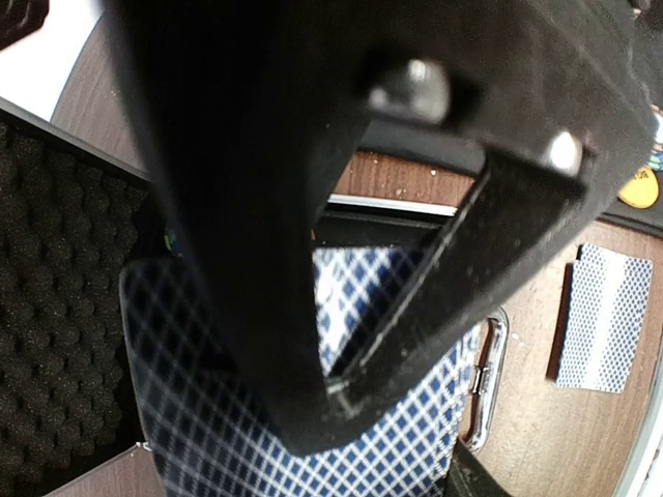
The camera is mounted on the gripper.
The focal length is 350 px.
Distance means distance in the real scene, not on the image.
What's the straight distance from the spot at (80, 36) over to the spot at (87, 344)?
The estimated distance from the spot at (87, 344) to the spot at (80, 36) is 47.6 cm.
Depth reading at the spot at (87, 344)?
The camera is separated from the spot at (87, 344) by 17.9 cm.
What's the distance to the spot at (502, 344) from the camera position?
As far as I can tell, the spot at (502, 344) is 19.9 cm from the camera.
Give me the direct distance from the spot at (478, 259) to the spot at (502, 344).
A string stretched from the spot at (478, 259) to the spot at (502, 344) would measure 18.1 cm.
